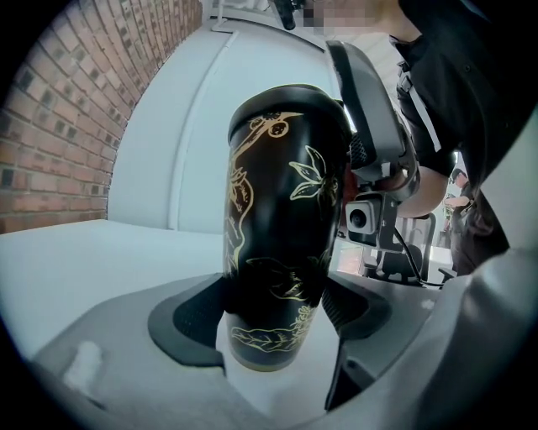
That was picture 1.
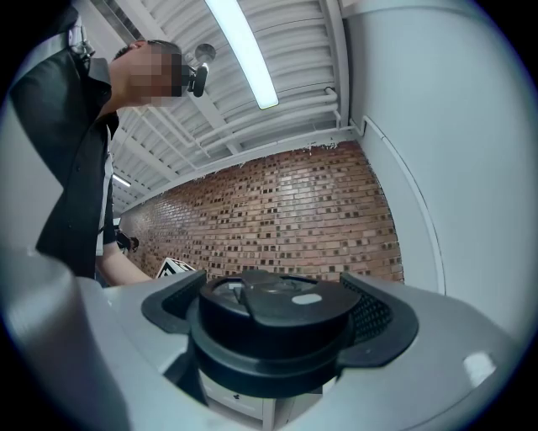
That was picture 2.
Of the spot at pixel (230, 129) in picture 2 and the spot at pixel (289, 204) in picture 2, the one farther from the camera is the spot at pixel (230, 129) in picture 2.
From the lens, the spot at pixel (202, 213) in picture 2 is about one hundred fifty-seven centimetres away.
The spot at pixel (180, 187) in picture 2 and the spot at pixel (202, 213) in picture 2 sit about one hundred eleven centimetres from each other.
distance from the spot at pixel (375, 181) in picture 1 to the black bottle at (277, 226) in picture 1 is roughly eleven centimetres
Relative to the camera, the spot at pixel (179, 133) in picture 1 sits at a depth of forty-seven centimetres.
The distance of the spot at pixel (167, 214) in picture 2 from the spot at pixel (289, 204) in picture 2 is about two hundred sixteen centimetres.
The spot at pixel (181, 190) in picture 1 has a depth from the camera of fifty centimetres.
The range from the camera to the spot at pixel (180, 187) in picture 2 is two hundred twelve centimetres.
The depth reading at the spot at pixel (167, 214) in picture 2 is one hundred ninety-two centimetres.
